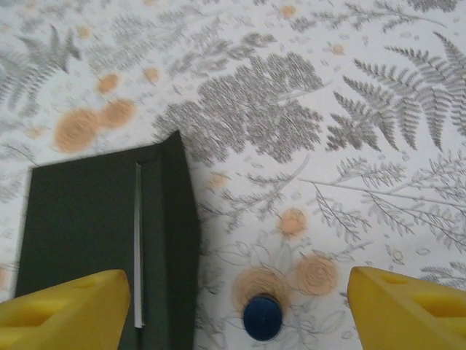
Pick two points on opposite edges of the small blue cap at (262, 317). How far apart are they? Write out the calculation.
Real size ≈ 2.3 cm
Endpoints: (242, 317), (282, 317)
Apparent size = 282 - 242 = 40 px
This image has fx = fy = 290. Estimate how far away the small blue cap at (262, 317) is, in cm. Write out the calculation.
Distance from the camera = focal length * real size / apparent size = 290 * 2.3 / 40 = 16.7 cm
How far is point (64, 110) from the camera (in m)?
0.276
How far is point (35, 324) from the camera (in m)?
0.070
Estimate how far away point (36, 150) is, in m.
0.265
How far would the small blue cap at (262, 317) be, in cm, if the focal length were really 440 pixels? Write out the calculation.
Distance from the camera = focal length * real size / apparent size = 440 * 2.3 / 40 = 25.3 cm
